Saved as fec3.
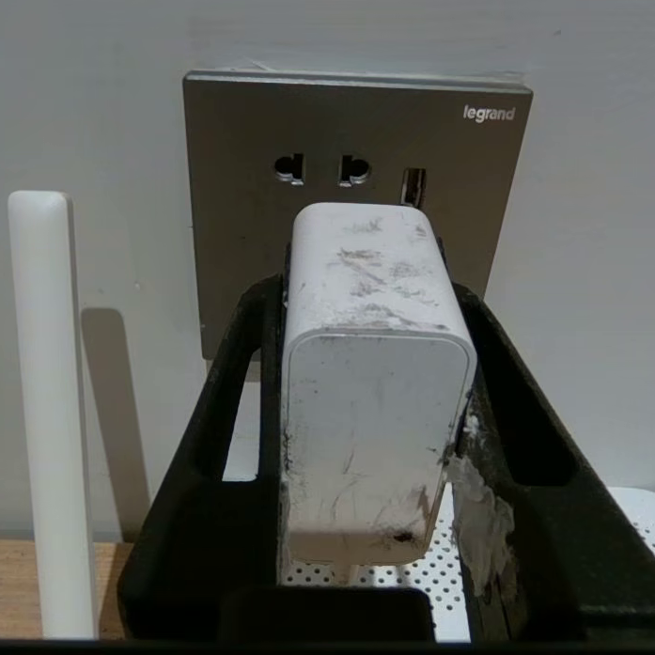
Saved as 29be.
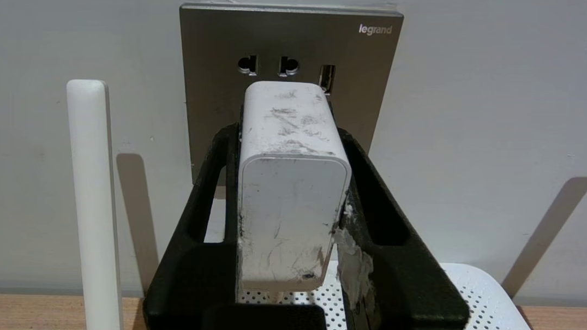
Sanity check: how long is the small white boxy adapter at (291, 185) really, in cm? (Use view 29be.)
7.0
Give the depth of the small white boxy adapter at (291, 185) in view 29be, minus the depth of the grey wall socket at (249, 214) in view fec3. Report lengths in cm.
-6.9
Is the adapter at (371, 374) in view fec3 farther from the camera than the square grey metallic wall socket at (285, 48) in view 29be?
No.
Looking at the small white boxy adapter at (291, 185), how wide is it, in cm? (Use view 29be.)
3.0
